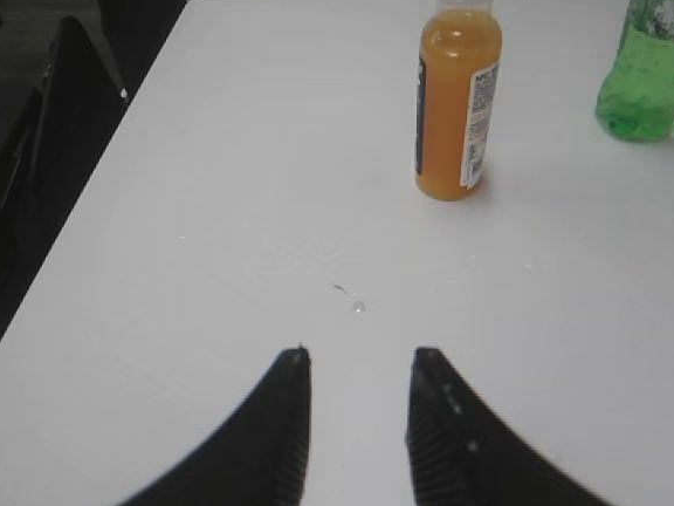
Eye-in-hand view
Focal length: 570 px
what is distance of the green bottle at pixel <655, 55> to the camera 40.5 cm.
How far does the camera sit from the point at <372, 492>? 32.6 cm.
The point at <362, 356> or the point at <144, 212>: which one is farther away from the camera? The point at <144, 212>.
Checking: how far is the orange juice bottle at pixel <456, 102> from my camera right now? 36.6 cm.
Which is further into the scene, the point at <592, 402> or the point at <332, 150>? The point at <332, 150>.
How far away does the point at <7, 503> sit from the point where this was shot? 34.2 cm.
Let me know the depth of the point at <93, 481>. 34.5 cm.
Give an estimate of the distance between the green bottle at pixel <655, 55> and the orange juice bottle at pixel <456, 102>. 16.1 cm.
